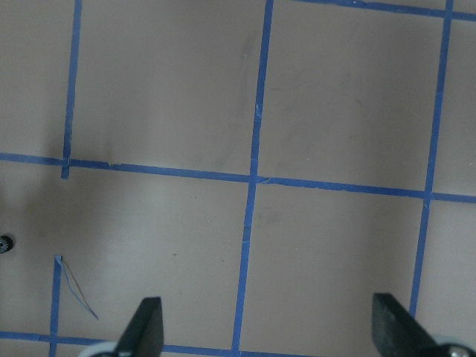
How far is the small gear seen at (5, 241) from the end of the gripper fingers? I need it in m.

about 0.430 m

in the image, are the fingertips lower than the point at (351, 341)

no

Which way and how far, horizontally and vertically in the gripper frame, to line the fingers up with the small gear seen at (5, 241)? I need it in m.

0.318 m left and 0.056 m down

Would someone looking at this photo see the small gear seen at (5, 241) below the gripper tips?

no

